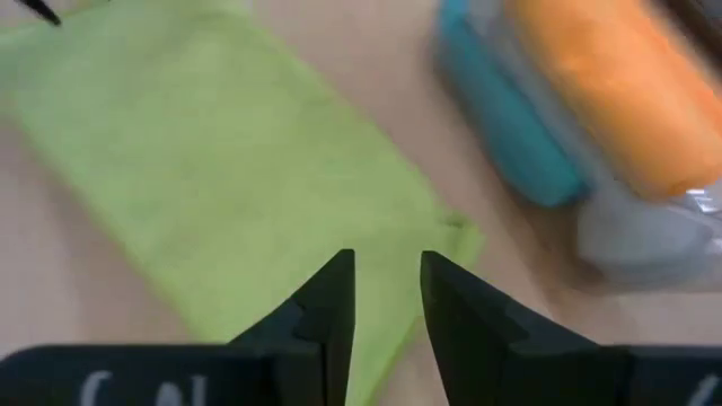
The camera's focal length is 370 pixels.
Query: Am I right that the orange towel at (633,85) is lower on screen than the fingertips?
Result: No.
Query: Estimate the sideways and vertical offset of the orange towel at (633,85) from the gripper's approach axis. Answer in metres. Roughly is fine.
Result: Shift 0.12 metres right and 0.05 metres up.
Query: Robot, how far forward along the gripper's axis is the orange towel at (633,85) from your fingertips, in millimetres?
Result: 89 millimetres from the fingertips.
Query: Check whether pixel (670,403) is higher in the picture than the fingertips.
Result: No.
